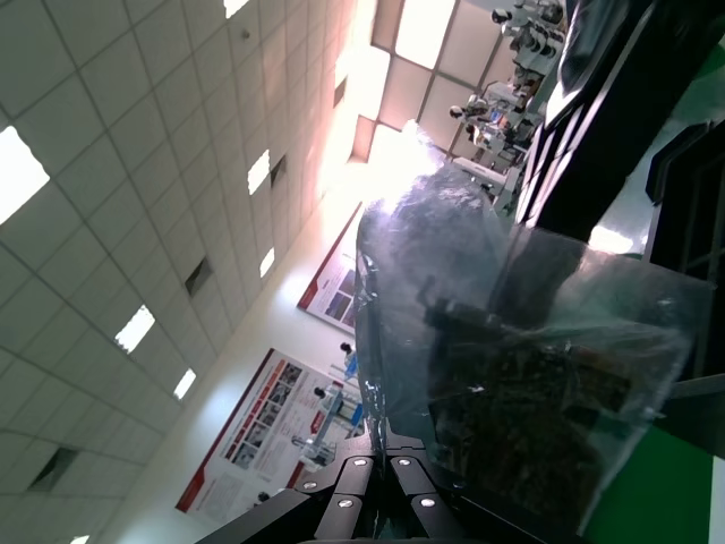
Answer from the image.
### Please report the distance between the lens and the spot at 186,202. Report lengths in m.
around 5.139 m

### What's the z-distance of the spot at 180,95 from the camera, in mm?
around 4216 mm

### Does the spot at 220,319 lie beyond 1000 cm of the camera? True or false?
false

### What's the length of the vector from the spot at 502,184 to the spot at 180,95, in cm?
around 463.9 cm

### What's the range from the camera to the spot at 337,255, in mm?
around 9274 mm

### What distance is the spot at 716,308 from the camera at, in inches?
around 15.1 in

